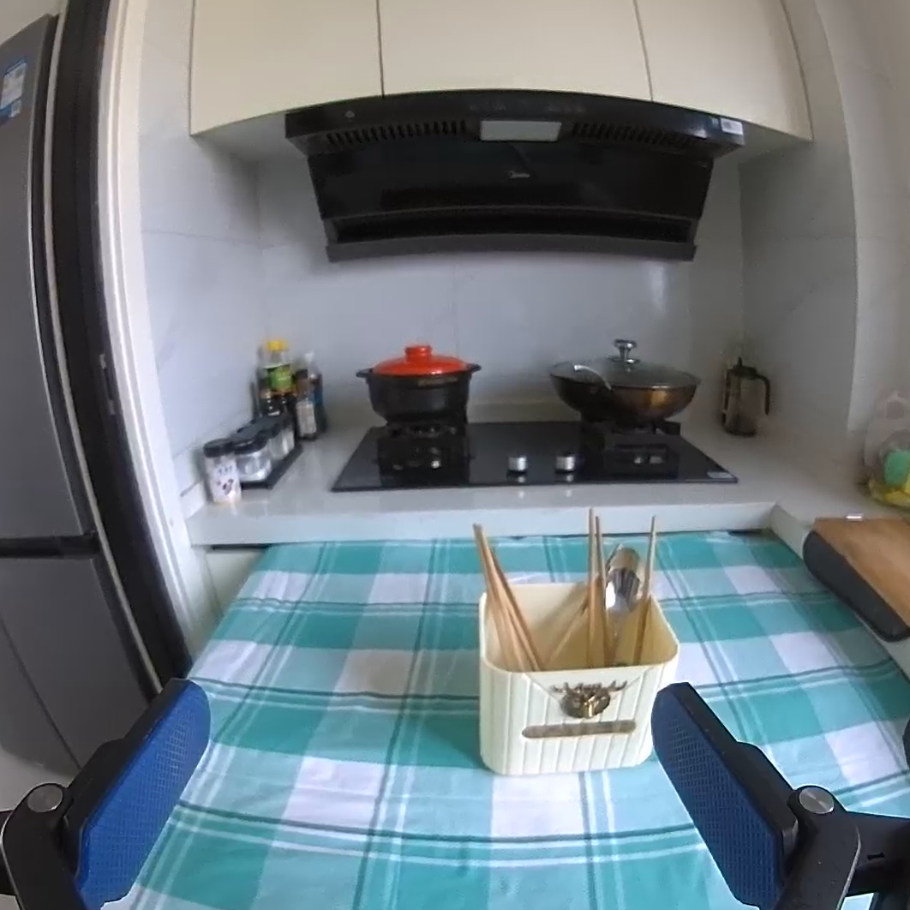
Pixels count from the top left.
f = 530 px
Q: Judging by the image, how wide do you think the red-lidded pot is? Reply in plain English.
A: That'd be about 0.200m.
